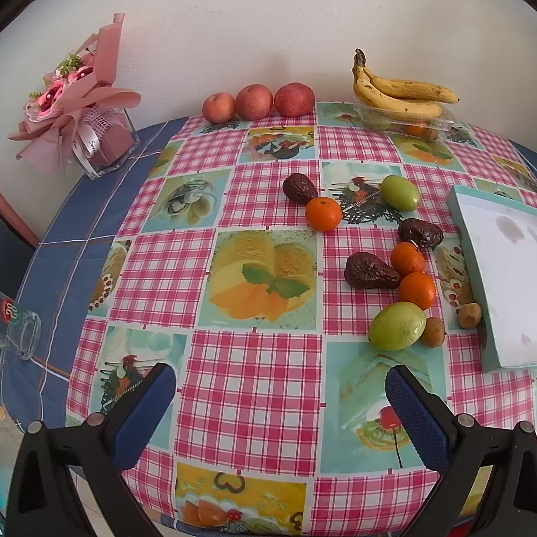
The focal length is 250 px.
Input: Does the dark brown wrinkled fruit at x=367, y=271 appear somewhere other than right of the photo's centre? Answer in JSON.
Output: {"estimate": "no"}
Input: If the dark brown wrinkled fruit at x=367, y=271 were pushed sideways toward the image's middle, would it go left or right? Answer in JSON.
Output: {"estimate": "left"}
